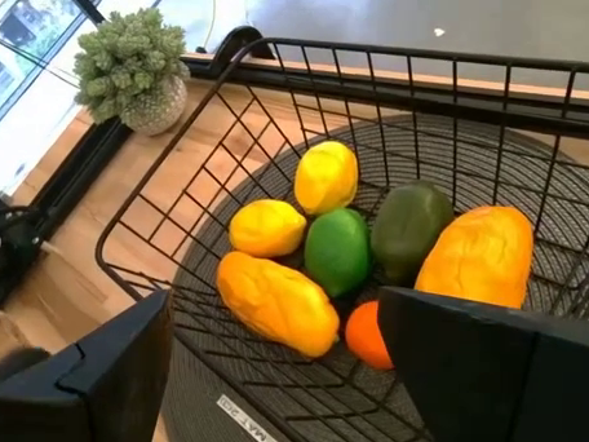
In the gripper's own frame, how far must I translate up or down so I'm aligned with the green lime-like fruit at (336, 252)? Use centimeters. Down by 6.6 centimetres.
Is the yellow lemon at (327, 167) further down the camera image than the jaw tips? No.
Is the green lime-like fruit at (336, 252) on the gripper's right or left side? Right.
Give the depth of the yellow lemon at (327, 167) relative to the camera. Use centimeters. 34.4 centimetres.
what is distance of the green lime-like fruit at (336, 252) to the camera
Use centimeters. 30.8 centimetres.
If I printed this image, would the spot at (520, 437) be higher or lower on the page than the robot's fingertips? Lower.
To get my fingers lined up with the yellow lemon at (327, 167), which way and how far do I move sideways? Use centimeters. Right by 6.1 centimetres.
